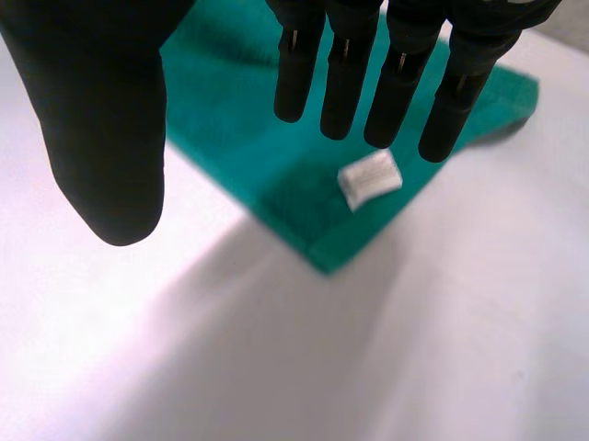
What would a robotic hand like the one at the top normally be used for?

It is normally used for grasping and handling objects.

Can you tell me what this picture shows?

A black robotic hand reaches over a teal-green cloth with a small white label, which lies on a white surface.

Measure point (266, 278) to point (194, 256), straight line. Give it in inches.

My estimate is 1.6 inches.

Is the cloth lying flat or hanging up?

The cloth is lying mostly flat on the white surface.

